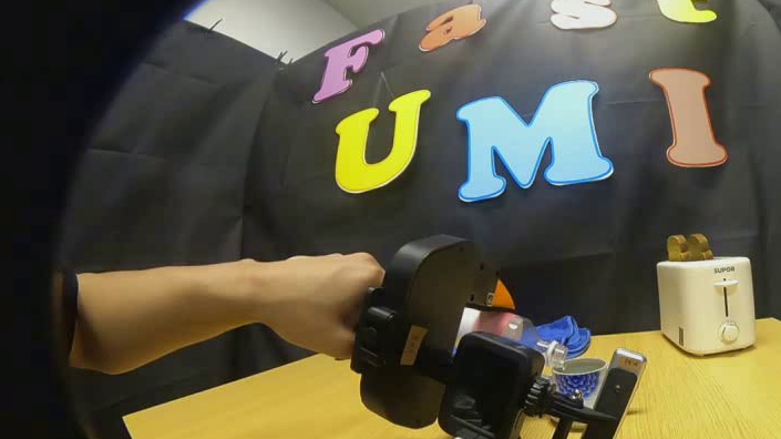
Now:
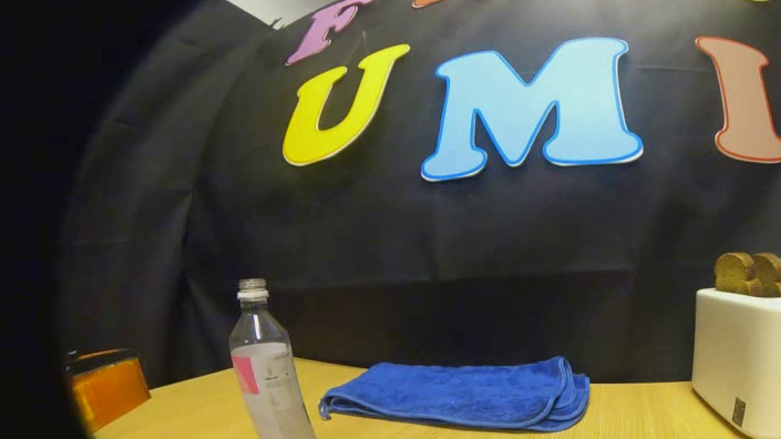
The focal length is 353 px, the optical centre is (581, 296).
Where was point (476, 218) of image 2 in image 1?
[503, 225]
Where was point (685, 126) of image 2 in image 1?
[645, 145]
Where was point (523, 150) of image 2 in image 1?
[530, 175]
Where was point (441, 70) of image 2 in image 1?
[460, 113]
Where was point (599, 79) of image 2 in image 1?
[579, 117]
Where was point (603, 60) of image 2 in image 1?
[580, 101]
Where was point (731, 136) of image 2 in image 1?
[679, 150]
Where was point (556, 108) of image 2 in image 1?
[550, 142]
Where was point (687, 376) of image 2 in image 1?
[658, 324]
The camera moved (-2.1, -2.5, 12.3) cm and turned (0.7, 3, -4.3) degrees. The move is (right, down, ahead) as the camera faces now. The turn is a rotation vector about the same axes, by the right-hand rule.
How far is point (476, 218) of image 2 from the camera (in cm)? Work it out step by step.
In image 1: (503, 225)
Lens distortion: too large to triangulate
Depth ≈ 26.9 cm
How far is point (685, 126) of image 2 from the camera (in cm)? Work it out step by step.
In image 1: (645, 145)
Lens distortion: too large to triangulate
Depth ≈ 26.0 cm
